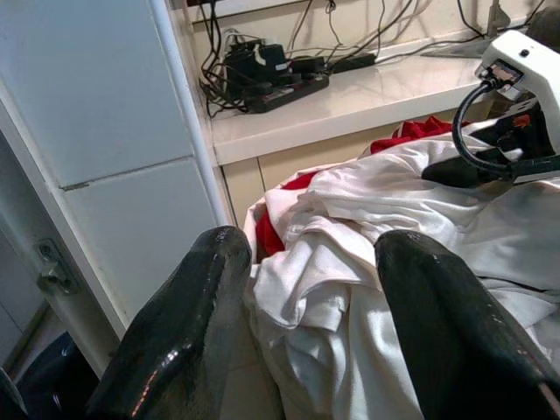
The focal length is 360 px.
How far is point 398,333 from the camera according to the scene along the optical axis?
0.088 metres

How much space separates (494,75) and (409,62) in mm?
663

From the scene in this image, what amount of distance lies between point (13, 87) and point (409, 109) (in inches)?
21.45

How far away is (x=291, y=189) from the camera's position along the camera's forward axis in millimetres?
455

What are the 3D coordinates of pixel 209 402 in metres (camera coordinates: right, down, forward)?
(-0.014, 0.037, 0.068)

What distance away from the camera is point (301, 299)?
0.231 metres

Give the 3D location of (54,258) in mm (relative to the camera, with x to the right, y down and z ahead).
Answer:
(-182, 38, 282)

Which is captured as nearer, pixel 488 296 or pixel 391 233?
pixel 488 296

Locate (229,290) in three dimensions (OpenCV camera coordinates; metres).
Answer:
(-0.012, 0.018, 0.077)

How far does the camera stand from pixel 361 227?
28.3 cm

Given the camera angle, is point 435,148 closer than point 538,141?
No

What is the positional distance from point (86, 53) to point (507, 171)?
30.0cm

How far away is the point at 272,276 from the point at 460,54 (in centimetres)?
82.7

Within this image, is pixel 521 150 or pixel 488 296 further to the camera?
pixel 521 150

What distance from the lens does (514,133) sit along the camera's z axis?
0.253 m

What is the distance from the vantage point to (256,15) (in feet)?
2.810

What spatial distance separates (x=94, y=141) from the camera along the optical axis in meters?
0.264

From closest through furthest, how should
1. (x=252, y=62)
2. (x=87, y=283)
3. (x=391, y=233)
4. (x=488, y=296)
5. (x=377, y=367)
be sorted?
(x=488, y=296)
(x=391, y=233)
(x=377, y=367)
(x=87, y=283)
(x=252, y=62)

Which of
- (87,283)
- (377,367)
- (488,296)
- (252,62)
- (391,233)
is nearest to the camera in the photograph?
(488,296)

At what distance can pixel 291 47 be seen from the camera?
2.948 ft

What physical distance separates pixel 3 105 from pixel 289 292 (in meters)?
0.228

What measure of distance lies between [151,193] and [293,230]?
0.123m

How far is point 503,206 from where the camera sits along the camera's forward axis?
10.29 inches
